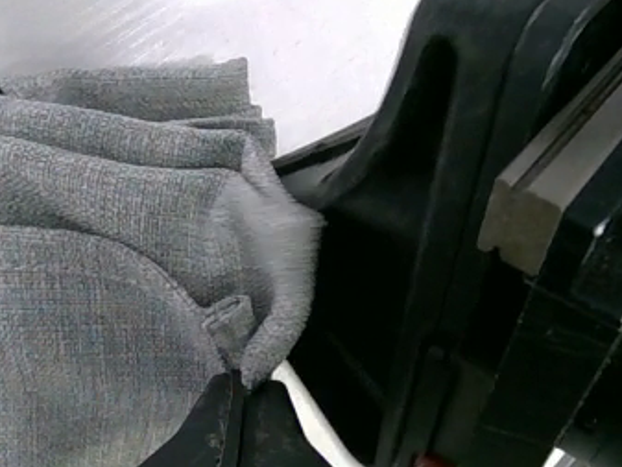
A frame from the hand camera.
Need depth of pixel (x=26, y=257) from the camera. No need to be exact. 14 cm.
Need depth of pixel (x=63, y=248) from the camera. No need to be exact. 14 cm.
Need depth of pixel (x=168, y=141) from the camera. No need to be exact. 15 cm.
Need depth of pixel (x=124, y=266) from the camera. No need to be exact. 14 cm.
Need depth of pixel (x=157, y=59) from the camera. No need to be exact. 18 cm.
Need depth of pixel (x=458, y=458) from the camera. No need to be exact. 12 cm.
